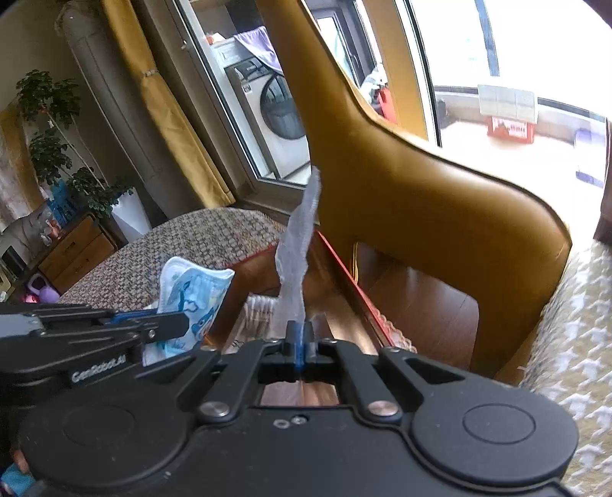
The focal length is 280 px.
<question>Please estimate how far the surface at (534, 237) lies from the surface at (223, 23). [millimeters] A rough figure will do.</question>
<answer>~2560 millimetres</answer>
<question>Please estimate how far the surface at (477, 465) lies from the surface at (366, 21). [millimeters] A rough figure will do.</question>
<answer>~2761 millimetres</answer>
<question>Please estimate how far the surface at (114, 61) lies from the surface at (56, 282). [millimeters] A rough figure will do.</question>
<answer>~1387 millimetres</answer>
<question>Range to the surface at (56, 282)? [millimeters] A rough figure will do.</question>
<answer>~1306 millimetres</answer>
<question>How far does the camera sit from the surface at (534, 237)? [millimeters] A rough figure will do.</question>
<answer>~337 millimetres</answer>
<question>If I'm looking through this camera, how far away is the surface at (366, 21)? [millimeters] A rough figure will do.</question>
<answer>~1741 millimetres</answer>
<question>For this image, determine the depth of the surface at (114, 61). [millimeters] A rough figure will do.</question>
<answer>~1039 millimetres</answer>
